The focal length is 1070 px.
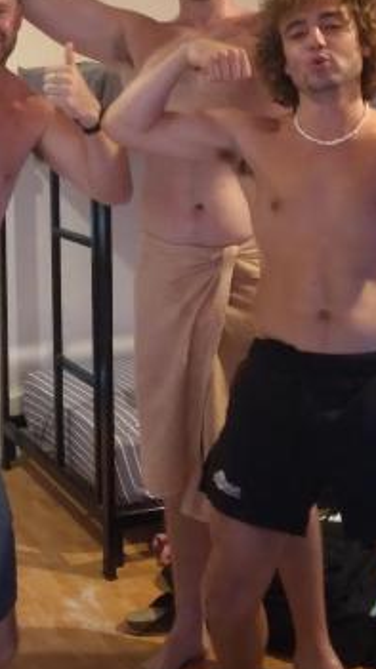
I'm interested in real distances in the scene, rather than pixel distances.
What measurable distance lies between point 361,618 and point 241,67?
147cm

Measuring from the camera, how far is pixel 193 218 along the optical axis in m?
2.47

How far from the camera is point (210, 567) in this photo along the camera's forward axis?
2.19m

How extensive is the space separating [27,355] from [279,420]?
2.37m

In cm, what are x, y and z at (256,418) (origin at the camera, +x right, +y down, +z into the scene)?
(13, 15, 203)

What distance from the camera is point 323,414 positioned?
1.96 metres

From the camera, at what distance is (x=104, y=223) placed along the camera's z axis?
3.07 metres

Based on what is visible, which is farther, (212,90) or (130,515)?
(130,515)

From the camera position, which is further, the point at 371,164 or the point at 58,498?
the point at 58,498

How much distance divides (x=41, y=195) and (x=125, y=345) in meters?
0.73

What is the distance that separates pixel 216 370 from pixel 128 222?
6.01 feet

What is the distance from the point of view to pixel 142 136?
7.36 ft

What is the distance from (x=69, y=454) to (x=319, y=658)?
1344mm

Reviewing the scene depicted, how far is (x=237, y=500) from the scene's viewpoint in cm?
206

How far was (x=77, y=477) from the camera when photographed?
3.59 meters

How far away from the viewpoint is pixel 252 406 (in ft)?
6.69

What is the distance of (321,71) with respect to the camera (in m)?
1.91

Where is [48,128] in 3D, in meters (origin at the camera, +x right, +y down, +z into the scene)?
(-0.32, -0.47, 2.42)

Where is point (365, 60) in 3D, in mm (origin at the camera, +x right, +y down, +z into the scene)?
(336, -517, 1988)

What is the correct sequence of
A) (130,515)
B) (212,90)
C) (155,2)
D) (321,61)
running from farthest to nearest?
(155,2) → (130,515) → (212,90) → (321,61)

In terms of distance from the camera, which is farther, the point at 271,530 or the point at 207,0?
the point at 207,0

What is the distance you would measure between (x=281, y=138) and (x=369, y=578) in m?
1.31

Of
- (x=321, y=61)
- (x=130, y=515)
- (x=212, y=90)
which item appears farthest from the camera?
(x=130, y=515)
